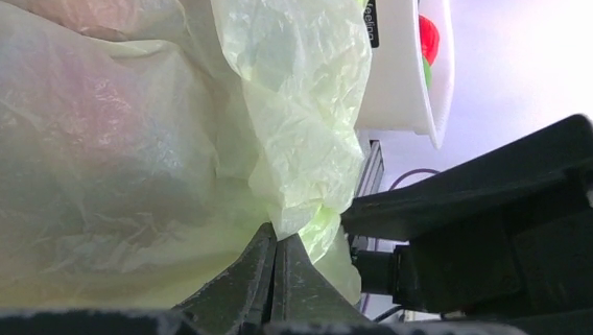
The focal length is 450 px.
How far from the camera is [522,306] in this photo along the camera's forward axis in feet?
0.59

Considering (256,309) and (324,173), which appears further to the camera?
(324,173)

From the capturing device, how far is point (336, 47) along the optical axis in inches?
6.66

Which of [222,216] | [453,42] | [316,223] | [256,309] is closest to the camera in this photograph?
[256,309]

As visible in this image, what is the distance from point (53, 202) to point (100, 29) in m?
0.07

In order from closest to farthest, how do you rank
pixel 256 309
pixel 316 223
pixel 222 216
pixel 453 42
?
pixel 256 309 → pixel 316 223 → pixel 222 216 → pixel 453 42

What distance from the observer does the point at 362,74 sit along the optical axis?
17.4 centimetres

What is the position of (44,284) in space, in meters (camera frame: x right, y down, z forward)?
(-0.097, 0.045, 0.171)

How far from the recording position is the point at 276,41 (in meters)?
0.16

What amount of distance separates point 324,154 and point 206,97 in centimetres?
6.1

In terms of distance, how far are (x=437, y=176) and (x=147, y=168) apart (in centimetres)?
11.8

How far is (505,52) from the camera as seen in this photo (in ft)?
2.31

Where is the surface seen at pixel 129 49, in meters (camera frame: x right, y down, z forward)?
(-0.067, -0.047, 0.182)

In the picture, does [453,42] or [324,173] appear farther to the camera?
[453,42]

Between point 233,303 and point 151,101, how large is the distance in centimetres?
11.8

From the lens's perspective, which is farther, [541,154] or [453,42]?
[453,42]

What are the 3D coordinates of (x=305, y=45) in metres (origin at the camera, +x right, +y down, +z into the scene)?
(0.003, -0.044, 0.165)

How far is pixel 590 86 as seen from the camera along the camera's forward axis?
689 millimetres

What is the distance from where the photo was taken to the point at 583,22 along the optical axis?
645 mm

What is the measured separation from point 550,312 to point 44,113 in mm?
205

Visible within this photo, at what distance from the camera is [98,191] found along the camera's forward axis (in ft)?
0.56

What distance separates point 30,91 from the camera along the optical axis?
17.1cm

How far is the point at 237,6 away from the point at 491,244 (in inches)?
5.64
